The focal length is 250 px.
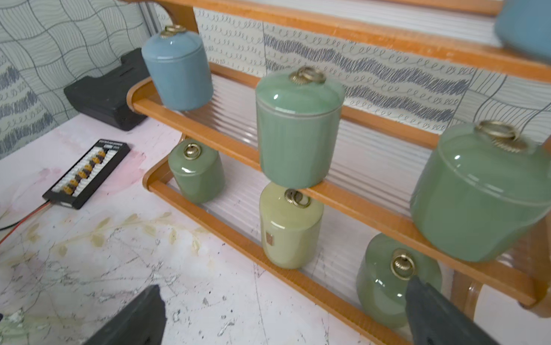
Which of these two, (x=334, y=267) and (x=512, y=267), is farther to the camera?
(x=334, y=267)

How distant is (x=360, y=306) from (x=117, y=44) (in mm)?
810

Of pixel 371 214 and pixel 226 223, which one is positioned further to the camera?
pixel 226 223

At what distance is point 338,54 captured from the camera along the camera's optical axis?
49.1 cm

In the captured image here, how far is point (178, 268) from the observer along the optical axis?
1.243 ft

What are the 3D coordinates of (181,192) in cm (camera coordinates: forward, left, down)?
(42.0, 15.3, 2.8)

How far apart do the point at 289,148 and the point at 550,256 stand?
0.683ft

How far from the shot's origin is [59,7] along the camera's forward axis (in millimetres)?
555

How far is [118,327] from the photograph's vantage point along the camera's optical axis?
0.079 m

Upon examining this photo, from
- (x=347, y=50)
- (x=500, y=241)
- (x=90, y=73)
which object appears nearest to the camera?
(x=500, y=241)

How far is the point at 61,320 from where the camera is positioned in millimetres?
348

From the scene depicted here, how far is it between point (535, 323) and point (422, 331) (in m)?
0.369

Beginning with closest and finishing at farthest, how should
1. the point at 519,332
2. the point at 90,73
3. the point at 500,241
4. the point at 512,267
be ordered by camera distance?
the point at 500,241 → the point at 512,267 → the point at 519,332 → the point at 90,73

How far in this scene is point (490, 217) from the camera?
0.162 metres

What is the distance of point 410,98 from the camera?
46.9cm

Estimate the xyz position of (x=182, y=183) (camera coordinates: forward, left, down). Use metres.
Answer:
(0.385, 0.139, 0.013)

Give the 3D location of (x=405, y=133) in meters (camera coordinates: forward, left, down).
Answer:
(0.296, -0.156, -0.044)

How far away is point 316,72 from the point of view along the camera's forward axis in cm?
21.4

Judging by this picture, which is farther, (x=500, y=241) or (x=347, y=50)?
(x=347, y=50)

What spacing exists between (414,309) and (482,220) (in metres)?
0.117

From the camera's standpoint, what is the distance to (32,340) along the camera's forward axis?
1.103ft

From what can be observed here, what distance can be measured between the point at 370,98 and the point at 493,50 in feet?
1.268

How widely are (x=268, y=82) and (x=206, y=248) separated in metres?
0.272
